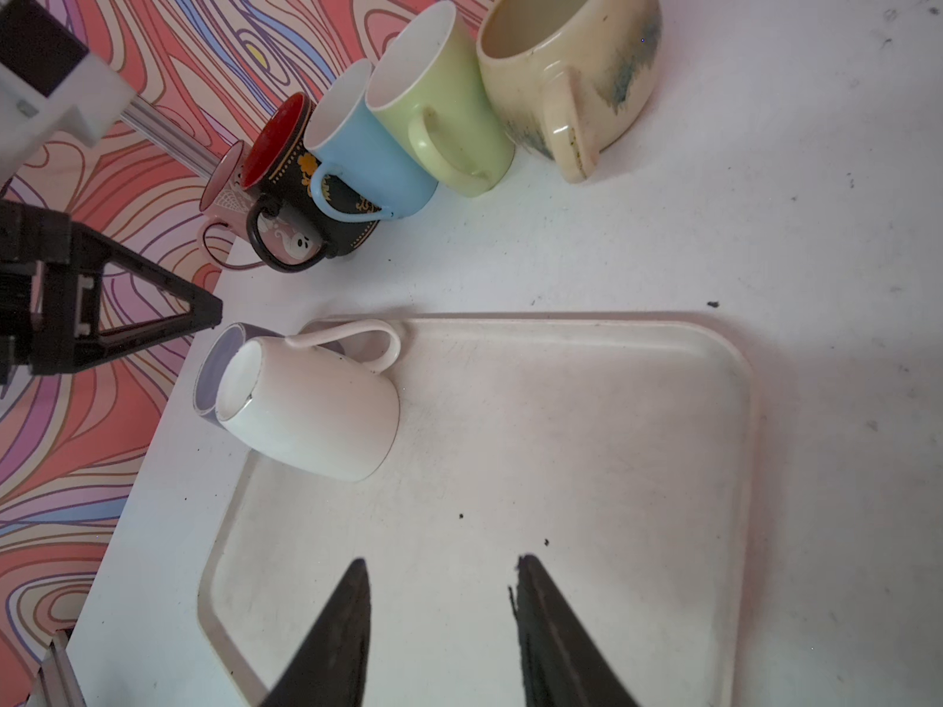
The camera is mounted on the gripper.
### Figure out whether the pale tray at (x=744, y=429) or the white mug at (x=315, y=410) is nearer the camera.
The pale tray is nearer the lens.

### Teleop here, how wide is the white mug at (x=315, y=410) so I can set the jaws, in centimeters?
That'd be about 11.7 centimeters.

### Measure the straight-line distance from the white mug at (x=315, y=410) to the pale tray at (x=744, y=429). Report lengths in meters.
Somewhere around 0.218 meters.

